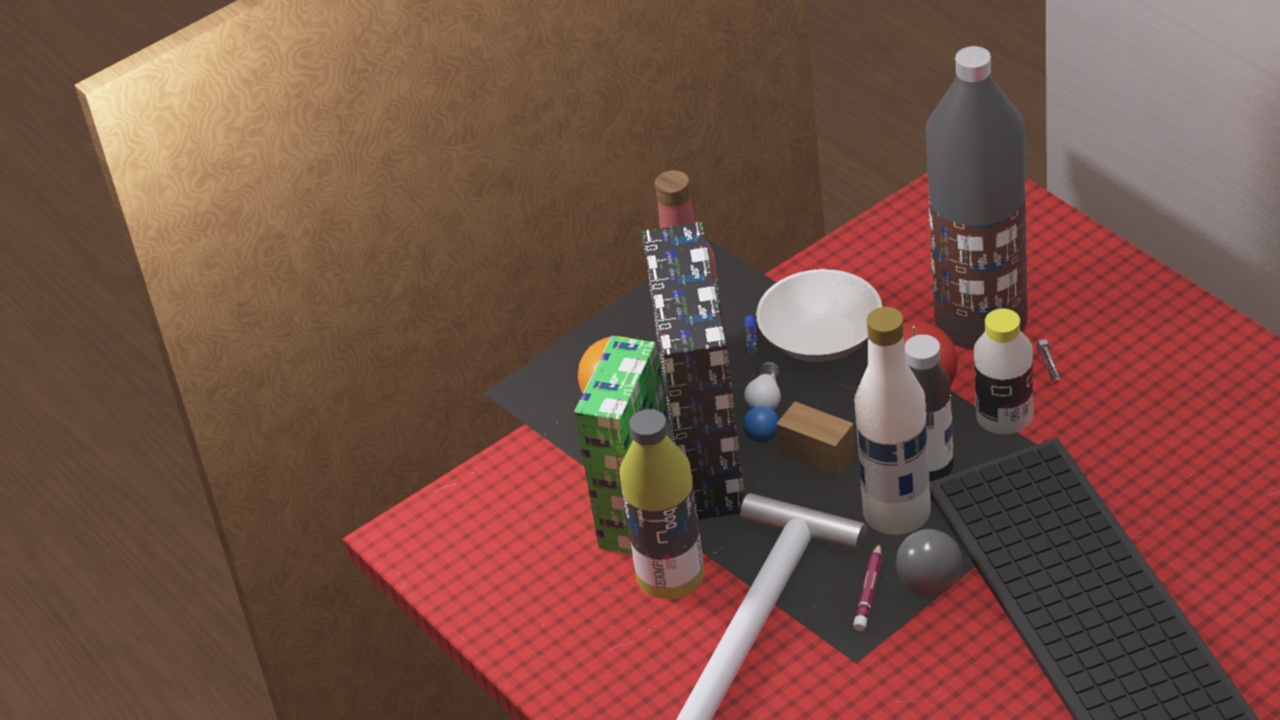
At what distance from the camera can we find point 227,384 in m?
2.619

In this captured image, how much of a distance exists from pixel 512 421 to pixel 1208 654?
0.957 m

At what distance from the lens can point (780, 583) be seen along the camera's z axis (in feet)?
7.550

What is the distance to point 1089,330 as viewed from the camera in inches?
99.01

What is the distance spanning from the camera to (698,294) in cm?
230.0

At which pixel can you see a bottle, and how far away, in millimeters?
(976, 202), 2387 millimeters

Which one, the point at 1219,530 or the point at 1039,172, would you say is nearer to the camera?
the point at 1219,530

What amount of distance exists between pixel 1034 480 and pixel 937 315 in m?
0.230

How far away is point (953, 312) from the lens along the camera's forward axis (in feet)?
8.174

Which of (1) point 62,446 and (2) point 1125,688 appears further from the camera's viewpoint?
(1) point 62,446

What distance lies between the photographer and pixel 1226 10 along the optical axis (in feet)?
8.170

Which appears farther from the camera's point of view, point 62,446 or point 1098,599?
point 62,446

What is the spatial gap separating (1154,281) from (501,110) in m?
0.664

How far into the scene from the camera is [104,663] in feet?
11.409

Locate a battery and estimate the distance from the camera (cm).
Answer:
[751,334], 254.5 cm

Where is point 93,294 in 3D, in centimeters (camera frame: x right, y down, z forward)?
(-82.2, -9.9, 402.0)

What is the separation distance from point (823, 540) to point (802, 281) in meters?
0.326

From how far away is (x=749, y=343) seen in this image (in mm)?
2537

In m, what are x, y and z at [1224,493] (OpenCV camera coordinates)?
(0.513, 0.117, 2.347)
